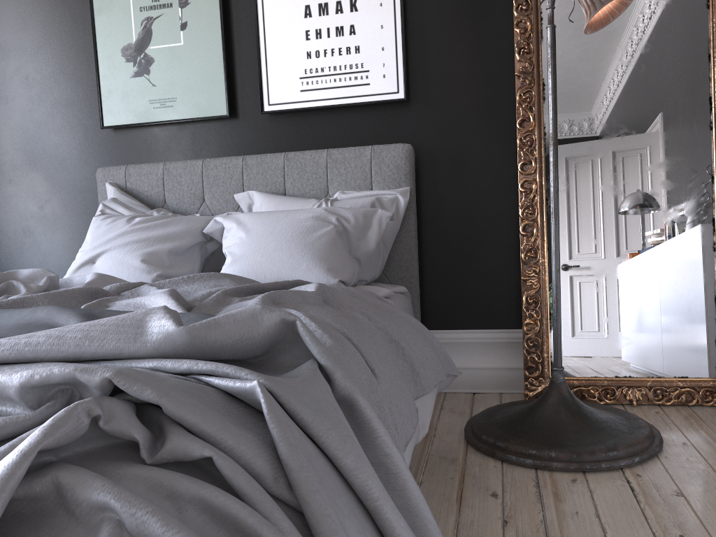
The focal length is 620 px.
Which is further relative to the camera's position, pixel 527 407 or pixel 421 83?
pixel 421 83

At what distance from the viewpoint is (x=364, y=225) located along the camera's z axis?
2786 millimetres

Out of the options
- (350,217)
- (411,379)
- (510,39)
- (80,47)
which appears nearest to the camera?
(411,379)

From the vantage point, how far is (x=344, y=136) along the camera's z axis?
3.29 m

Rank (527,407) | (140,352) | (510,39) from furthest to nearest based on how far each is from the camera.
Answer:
1. (510,39)
2. (527,407)
3. (140,352)

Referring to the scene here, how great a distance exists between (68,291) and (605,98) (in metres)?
2.46

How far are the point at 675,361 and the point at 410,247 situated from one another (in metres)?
1.34

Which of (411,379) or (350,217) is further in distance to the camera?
(350,217)

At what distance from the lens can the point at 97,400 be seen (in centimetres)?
83

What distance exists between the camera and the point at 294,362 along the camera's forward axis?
1.16 meters

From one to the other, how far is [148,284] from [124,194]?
1.29 m

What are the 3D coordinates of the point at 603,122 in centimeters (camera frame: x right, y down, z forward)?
(116, -74, 292)

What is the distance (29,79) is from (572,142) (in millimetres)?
3088

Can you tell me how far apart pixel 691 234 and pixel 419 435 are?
69.2 inches

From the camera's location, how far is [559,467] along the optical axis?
7.18 feet

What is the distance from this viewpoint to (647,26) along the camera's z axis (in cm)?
287

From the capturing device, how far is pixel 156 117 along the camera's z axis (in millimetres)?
3457

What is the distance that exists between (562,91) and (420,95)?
69 cm

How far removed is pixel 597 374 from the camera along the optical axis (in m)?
2.94

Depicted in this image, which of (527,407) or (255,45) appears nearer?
(527,407)

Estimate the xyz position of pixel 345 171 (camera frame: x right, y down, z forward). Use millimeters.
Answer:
(-65, -552, 3135)

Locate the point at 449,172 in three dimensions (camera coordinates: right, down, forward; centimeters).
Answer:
(47, -56, 319)

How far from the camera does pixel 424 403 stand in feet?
6.69
